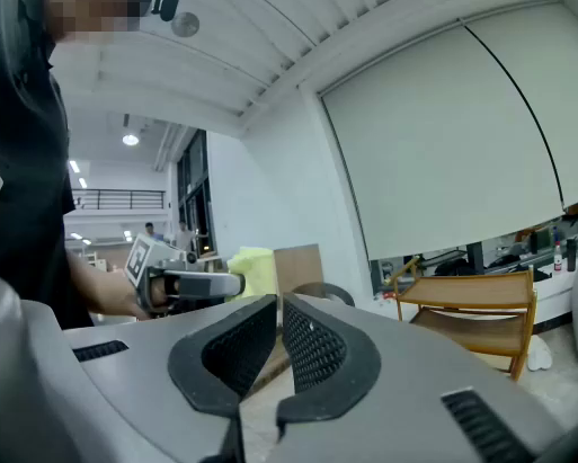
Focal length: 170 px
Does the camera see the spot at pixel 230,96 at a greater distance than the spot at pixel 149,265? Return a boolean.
true
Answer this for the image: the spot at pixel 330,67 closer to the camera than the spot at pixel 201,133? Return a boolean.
true
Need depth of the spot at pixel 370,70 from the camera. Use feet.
It's about 3.8 ft away.
